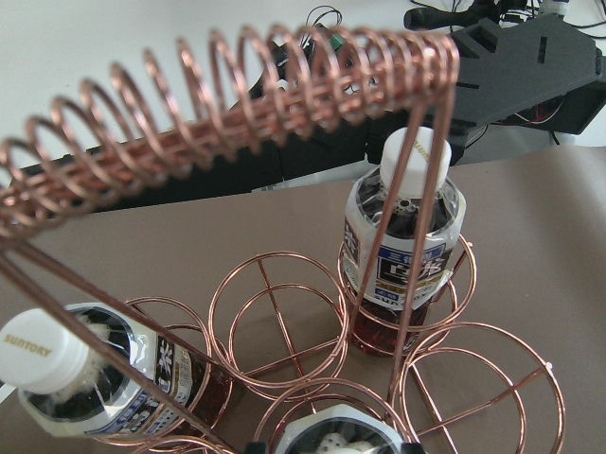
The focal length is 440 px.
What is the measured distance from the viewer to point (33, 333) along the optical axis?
16.9 cm

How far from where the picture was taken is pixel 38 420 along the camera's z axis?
0.626 feet

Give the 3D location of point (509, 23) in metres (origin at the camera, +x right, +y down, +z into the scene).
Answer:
(0.308, -0.309, 0.656)

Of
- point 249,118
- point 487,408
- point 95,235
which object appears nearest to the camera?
point 249,118

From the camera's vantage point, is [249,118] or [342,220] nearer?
[249,118]

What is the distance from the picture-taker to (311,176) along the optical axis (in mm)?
559

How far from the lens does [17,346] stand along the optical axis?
0.167 m

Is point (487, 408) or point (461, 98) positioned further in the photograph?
point (461, 98)

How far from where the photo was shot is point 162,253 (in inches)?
16.98

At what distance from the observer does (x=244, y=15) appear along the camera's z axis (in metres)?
0.767

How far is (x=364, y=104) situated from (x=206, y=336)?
0.220 m

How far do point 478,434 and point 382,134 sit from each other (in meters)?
0.318

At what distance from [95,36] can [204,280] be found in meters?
0.587

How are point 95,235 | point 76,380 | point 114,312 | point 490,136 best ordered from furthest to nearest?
point 490,136
point 95,235
point 114,312
point 76,380

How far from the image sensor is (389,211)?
0.184 meters

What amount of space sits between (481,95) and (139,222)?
385 mm

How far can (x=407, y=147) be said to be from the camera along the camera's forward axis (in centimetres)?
13.3

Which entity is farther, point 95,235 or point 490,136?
point 490,136

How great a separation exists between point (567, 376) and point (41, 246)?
495 mm

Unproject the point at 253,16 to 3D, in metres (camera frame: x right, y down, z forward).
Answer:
(-0.087, -0.371, 0.764)

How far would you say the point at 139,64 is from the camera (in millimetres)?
722

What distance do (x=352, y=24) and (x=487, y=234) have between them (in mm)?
485

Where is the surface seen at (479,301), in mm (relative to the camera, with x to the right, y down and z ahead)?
(155, 63, 387)
